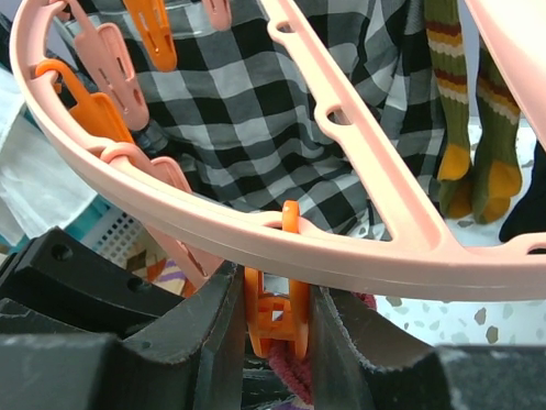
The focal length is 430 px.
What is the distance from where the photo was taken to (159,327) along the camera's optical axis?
0.280 ft

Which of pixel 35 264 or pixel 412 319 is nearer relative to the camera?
pixel 35 264

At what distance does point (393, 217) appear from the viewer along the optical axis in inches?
4.25

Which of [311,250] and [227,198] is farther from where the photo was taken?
[227,198]

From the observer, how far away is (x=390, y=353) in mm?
69

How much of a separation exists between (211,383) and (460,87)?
0.407 metres

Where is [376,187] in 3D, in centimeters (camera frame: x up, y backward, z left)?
(0.5, -11.4, -2.7)

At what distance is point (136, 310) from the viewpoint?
0.170 meters

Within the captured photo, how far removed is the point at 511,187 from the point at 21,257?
1.446ft

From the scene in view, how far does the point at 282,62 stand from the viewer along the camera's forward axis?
48.8cm

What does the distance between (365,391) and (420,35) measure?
418 mm

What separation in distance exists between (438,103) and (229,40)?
0.234 m

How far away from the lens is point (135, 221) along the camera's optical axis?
0.646 meters

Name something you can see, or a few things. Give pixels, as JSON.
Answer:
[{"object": "hanger", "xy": [393, 234]}]

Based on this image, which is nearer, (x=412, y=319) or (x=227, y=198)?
(x=412, y=319)

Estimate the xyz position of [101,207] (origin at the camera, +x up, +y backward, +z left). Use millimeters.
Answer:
(-3, -614, 242)

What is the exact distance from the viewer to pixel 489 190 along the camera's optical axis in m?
0.459

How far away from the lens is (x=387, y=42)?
42.1cm
